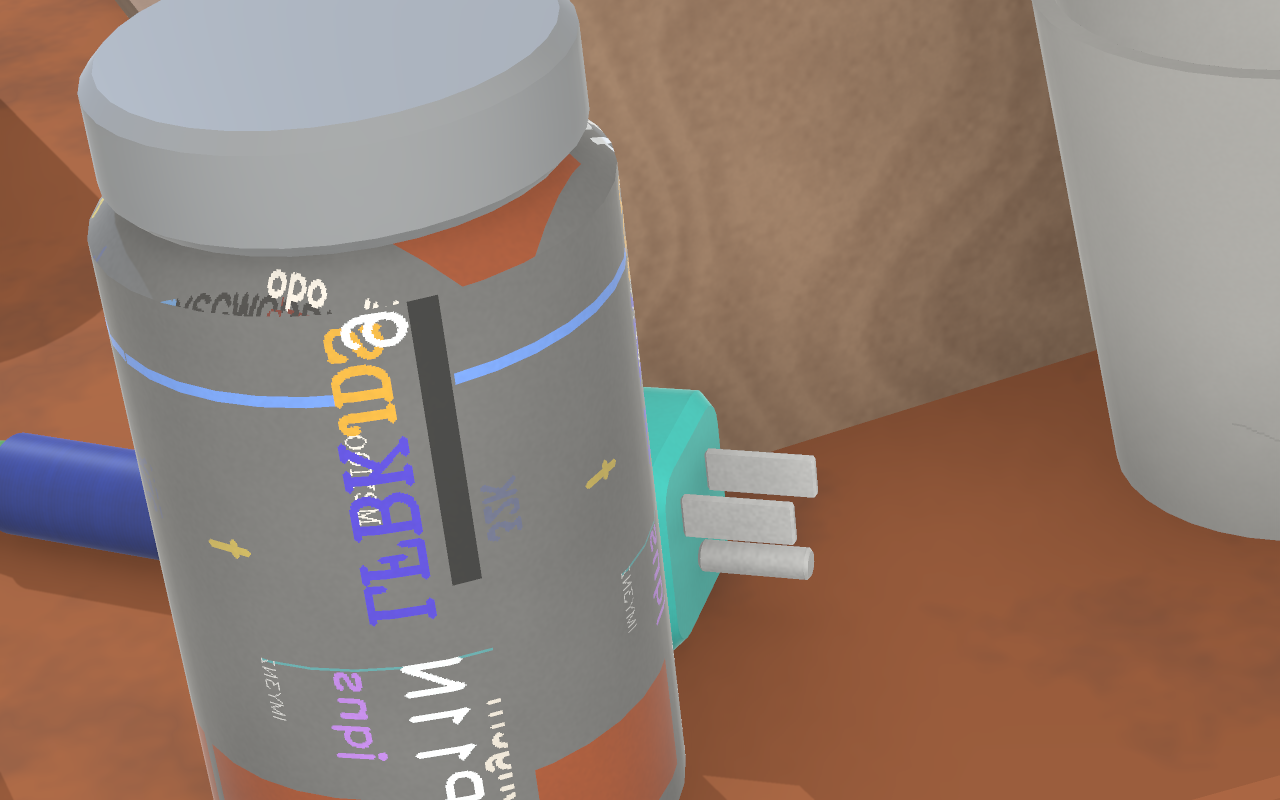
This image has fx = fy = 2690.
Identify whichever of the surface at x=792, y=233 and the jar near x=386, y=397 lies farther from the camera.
The surface at x=792, y=233 is the more distant one.
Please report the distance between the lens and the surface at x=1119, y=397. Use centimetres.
The surface at x=1119, y=397 sits about 41.0 cm away.
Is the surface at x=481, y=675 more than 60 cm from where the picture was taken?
No.
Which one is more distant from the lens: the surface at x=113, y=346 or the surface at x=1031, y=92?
It would be the surface at x=1031, y=92.
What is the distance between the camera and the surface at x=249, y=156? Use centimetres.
The camera is 28.5 cm from the surface at x=249, y=156.
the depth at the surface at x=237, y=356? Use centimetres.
I'd say 29.6 cm.
